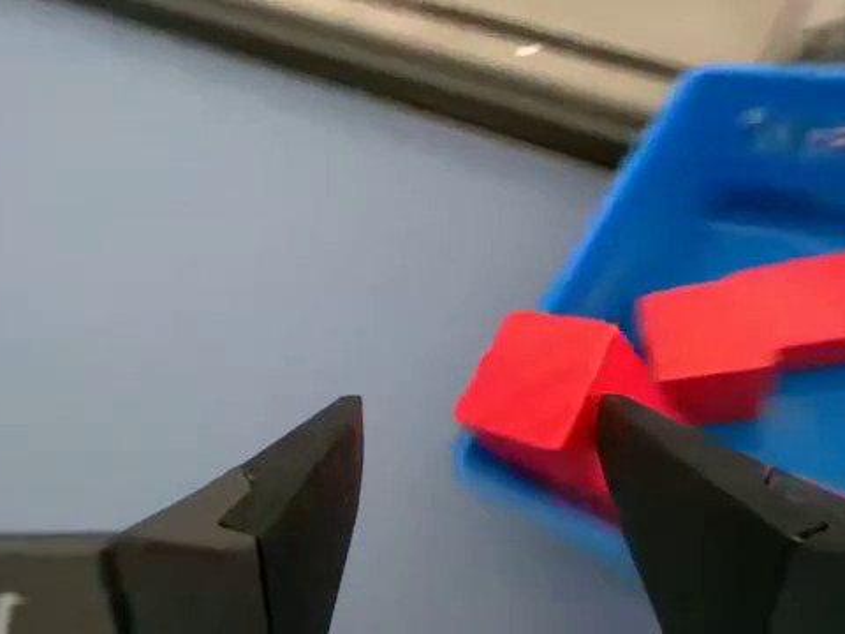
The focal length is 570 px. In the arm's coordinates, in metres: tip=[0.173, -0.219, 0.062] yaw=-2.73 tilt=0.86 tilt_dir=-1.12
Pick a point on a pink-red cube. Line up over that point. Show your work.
Pink-red cube: pixel (550, 377)
Spot straight below the gripper: (477, 428)
Gap right in the image: about 0.015 m
Gap up in the image: about 0.009 m
Image right, in the arm's axes = (cos(yaw), sin(yaw)) = (cos(-2.73), sin(-2.73)) = (-0.916, -0.400)
Image up, in the arm's axes = (-sin(yaw), cos(yaw)) = (0.400, -0.916)
Move = gap right * image right + gap up * image up = 0.015 * (-0.916, -0.400) + 0.009 * (0.400, -0.916) = (-0.010, -0.014) m
Target = tip + move = (0.173, -0.219) + (-0.010, -0.014) = (0.163, -0.233) m
Distance to move = sqrt((-0.010)^2 + (-0.014)^2) = 0.017 m
Already lined up (within 0.02 m)? 0.017 < 0.02, so yes
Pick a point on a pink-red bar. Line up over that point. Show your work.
Pink-red bar: pixel (810, 326)
Spot straight below the gripper: (477, 428)
Gap right in the image: about 0.093 m
Gap up in the image: about 0.036 m
Image right, in the arm's axes = (cos(yaw), sin(yaw)) = (cos(-2.73), sin(-2.73)) = (-0.916, -0.400)
Image up, in the arm's axes = (-sin(yaw), cos(yaw)) = (0.400, -0.916)
Move = gap right * image right + gap up * image up = 0.093 * (-0.916, -0.400) + 0.036 * (0.400, -0.916) = (-0.071, -0.070) m
Target = tip + move = (0.173, -0.219) + (-0.071, -0.070) = (0.102, -0.289) m
Distance to move = sqrt((-0.071)^2 + (-0.070)^2) = 0.100 m
Already lined up (within 0.02 m)? 0.100 >= 0.02, so no
